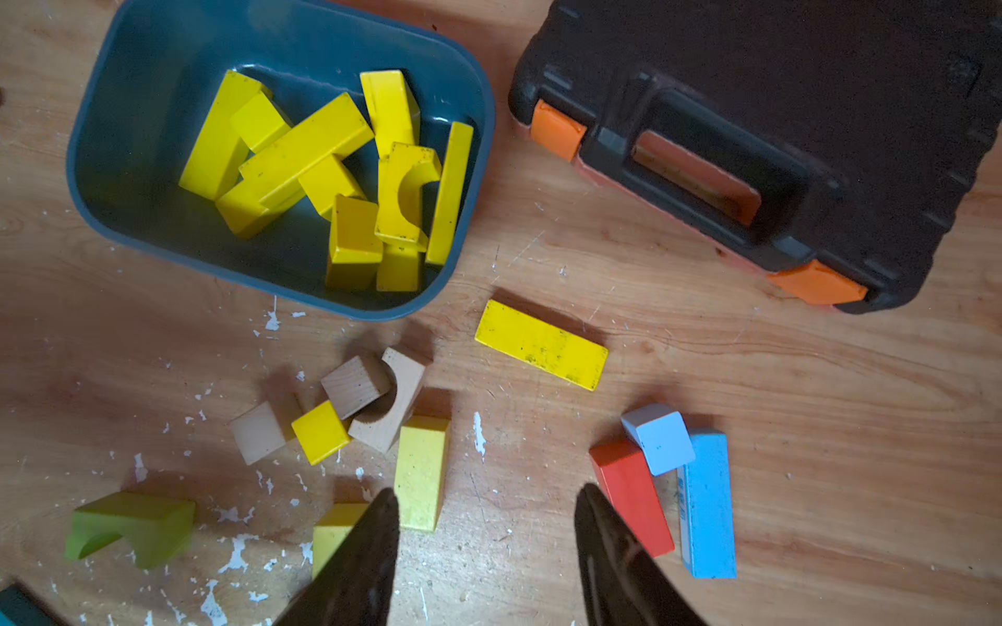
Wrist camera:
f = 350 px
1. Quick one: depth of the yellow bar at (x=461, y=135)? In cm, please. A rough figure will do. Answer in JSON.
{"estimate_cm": 24}
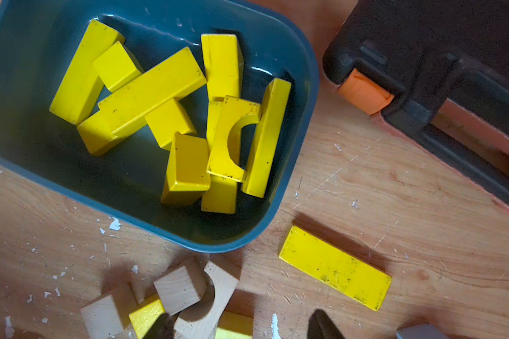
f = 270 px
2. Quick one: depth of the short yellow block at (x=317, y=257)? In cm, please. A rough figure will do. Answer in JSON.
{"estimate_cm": 23}
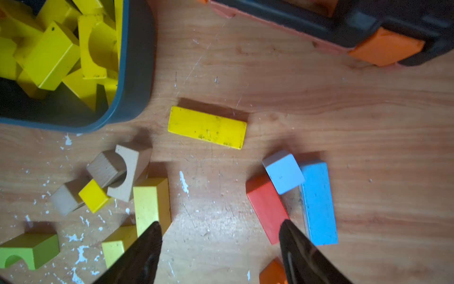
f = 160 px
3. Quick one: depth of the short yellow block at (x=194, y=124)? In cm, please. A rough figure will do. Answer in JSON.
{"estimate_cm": 18}
